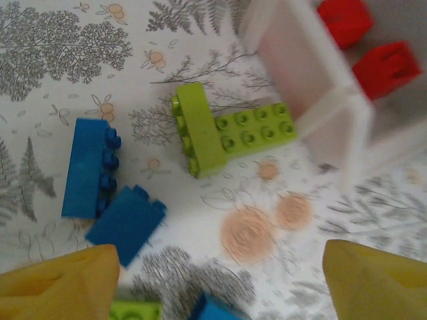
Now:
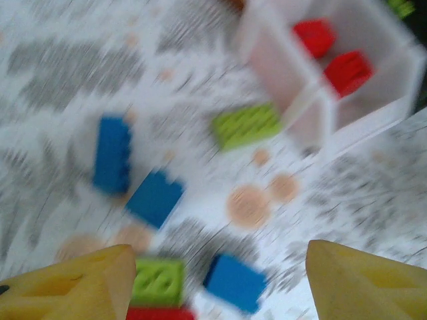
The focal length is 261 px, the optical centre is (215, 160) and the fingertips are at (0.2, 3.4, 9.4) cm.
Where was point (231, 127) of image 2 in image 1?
[234, 131]
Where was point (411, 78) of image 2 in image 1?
out of view
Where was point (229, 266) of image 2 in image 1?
[216, 311]
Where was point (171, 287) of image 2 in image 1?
out of view
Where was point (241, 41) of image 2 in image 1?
[251, 22]
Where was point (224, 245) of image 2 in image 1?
[212, 283]
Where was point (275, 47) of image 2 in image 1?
[297, 32]
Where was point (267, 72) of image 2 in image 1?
[280, 64]
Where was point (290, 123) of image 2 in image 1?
[308, 131]
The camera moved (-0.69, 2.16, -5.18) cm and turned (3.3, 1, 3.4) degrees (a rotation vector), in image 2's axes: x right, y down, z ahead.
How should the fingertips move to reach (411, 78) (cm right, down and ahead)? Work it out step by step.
In image 1: out of view, so can't triangulate
Estimated depth ≈ 24.4 cm
Right of the camera ≈ 18.6 cm
Down from the camera ≈ -7.8 cm
From the fingertips = (right, down, depth) − fingertips = (18.6, -7.8, 24.4) − (0.2, 3.4, 9.4) = (18.4, -11.2, 15.0) cm
Between the fingers? no
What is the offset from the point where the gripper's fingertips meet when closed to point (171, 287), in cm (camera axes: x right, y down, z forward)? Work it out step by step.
In image 1: out of view, so can't triangulate
Estimated depth ≈ 20.1 cm
Right of the camera ≈ -3.5 cm
Down from the camera ≈ 9.9 cm
From the fingertips = (right, down, depth) − fingertips = (-3.5, 9.9, 20.1) − (0.2, 3.4, 9.4) = (-3.7, 6.5, 10.7) cm
Between the fingers? no
